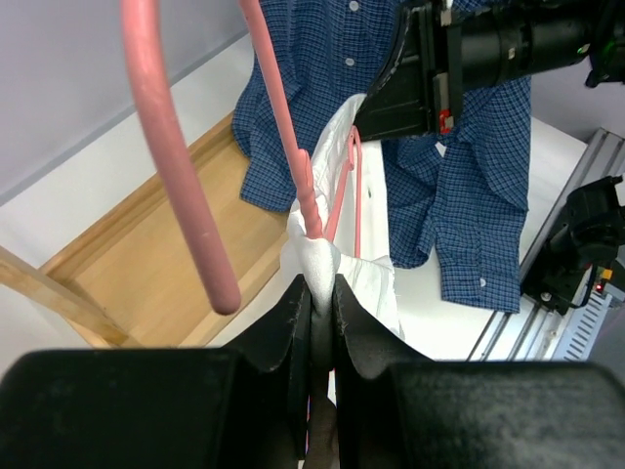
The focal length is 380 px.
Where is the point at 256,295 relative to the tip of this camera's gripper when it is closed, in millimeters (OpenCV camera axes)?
(-88, 66, 391)

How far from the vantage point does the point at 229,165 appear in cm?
65.1

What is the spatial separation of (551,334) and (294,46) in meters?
0.575

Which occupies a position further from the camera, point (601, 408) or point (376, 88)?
point (376, 88)

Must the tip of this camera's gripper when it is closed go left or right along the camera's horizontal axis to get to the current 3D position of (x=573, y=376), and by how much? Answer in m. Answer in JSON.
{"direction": "right", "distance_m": 0.021}

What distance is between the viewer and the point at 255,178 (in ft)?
2.016

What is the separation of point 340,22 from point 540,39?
0.311 metres

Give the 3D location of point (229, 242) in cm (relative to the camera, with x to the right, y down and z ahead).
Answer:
(-13.5, 1.2, 58.2)

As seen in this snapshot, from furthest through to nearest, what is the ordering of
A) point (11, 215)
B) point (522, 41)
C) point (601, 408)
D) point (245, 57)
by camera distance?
point (245, 57), point (11, 215), point (522, 41), point (601, 408)

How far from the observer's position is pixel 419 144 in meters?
0.550

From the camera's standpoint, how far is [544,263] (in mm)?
571

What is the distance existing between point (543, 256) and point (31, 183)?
0.835 m

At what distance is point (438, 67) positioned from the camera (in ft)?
1.001

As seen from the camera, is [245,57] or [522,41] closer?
[522,41]

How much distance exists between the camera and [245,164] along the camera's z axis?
2.140ft

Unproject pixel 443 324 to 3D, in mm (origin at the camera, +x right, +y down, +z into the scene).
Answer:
(178, 126, 536)

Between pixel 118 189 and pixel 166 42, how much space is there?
30.2 centimetres

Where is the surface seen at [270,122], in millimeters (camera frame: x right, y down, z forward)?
(-79, -187, 635)

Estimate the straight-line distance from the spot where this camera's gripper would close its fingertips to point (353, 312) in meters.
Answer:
0.047

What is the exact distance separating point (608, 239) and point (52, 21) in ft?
2.659

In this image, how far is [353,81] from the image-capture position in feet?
1.975

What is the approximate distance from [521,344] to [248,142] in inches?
20.32

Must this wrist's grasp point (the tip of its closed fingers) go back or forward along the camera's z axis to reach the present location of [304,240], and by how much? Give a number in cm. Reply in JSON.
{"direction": "back", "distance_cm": 1.9}

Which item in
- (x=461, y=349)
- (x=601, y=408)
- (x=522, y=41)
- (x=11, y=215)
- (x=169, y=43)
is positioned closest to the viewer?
(x=601, y=408)

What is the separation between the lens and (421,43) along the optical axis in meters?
0.290

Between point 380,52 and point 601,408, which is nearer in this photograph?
point 601,408

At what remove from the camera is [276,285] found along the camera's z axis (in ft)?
1.815
